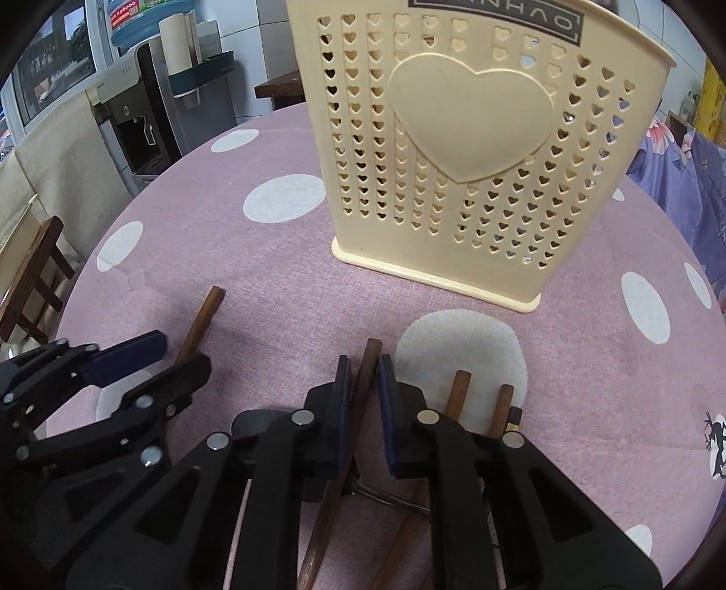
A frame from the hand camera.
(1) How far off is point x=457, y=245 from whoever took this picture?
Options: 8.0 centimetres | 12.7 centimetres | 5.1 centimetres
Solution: 12.7 centimetres
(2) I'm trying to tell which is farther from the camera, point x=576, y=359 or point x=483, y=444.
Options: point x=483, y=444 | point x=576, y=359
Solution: point x=576, y=359
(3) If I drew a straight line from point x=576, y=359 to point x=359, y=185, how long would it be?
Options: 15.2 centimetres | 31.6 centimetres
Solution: 15.2 centimetres
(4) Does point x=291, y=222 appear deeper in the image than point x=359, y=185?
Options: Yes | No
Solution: Yes
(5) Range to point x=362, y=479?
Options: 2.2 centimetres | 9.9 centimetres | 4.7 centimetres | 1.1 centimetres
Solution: 9.9 centimetres
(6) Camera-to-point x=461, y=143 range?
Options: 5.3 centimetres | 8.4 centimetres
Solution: 8.4 centimetres
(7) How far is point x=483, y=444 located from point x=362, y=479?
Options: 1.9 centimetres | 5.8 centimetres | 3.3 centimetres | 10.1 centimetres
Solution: 5.8 centimetres
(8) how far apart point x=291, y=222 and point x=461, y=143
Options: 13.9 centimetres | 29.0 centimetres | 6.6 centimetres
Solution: 13.9 centimetres
